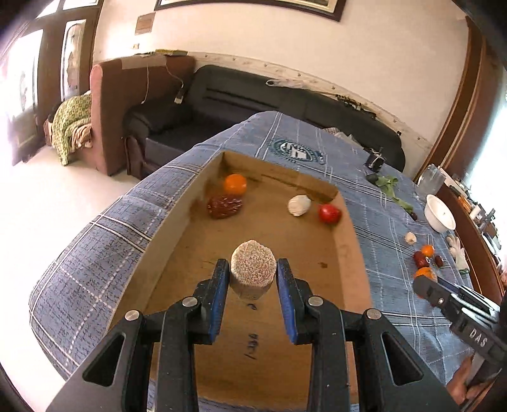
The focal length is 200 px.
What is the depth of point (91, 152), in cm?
111.1
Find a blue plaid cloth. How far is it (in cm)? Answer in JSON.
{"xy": [115, 243], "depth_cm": 16.5}
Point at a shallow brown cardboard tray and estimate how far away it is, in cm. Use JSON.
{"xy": [252, 365], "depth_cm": 12.0}
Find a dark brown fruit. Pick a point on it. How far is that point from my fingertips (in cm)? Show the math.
Where the fingertips would meet: at (252, 264), depth ≈ 13.1 cm
Dark brown fruit: at (222, 206), depth ≈ 22.5 cm
Ahead = object depth − fingertip depth = 22.5 − 13.1 = 9.4 cm
Right of the fingertips ≈ -3.5 cm
Down from the fingertips ≈ -4.2 cm
Distance = √(ahead² + right² + down²) = √(9.4² + (-3.5)² + (-4.2)²) = 10.9 cm
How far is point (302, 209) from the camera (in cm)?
26.4
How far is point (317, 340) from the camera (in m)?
0.05
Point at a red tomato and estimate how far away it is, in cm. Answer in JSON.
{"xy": [330, 215], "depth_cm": 26.8}
